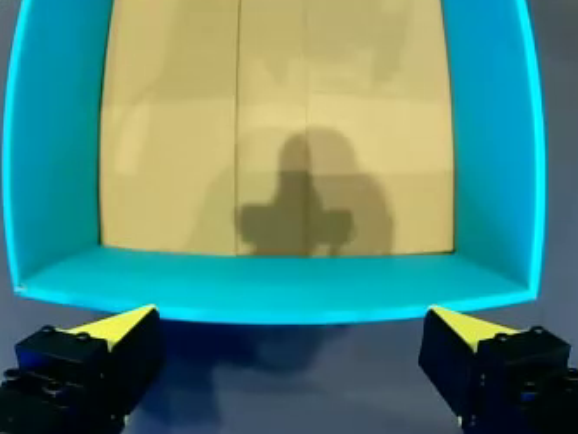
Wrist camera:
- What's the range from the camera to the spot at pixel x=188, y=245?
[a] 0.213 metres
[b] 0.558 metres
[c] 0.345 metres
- c
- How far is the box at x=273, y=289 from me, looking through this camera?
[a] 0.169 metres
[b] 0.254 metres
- b
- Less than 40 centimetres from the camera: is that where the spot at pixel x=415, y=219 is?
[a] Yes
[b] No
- a
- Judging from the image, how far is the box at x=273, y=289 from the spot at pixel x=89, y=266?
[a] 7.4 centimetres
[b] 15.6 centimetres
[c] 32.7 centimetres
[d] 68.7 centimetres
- b
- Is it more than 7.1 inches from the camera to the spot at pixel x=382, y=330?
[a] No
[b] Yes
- b
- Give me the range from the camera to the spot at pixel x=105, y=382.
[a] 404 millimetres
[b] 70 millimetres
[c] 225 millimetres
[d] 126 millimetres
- b
